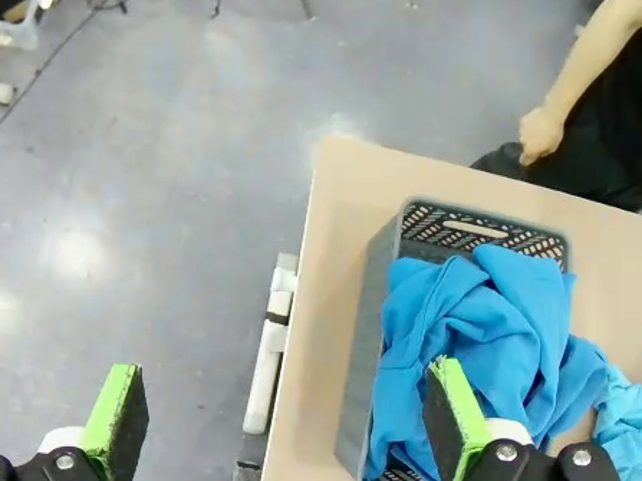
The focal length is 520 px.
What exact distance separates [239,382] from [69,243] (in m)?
0.617

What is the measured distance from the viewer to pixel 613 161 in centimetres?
84.2

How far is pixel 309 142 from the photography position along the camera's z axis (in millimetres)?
1579

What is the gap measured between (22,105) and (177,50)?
0.529m

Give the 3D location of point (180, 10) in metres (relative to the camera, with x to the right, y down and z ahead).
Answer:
(-0.459, -0.764, 1.576)

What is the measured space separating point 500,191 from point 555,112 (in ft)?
0.847

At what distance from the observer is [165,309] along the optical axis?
4.542ft

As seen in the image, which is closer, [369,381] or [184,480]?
[369,381]

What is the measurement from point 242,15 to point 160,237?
31.48 inches

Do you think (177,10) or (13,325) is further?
(177,10)

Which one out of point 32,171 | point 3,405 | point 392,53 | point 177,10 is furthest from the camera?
point 392,53

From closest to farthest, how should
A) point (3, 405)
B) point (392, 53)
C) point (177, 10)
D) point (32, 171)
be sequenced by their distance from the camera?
point (3, 405) → point (32, 171) → point (177, 10) → point (392, 53)

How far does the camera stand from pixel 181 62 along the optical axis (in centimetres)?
153.8

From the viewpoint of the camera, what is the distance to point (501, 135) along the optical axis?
1755mm

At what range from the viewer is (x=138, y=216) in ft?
4.646

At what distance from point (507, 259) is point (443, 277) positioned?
7.9 centimetres

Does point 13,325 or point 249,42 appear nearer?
point 13,325

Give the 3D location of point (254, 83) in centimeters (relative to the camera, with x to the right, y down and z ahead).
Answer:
(-20.3, -49.1, 157.9)

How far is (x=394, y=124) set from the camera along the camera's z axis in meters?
1.661

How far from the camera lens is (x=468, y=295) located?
1.474 ft

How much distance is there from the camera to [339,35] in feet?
5.536

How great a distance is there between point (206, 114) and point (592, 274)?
46.85 inches

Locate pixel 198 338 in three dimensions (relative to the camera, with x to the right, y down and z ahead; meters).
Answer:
(-0.330, 0.271, 1.390)
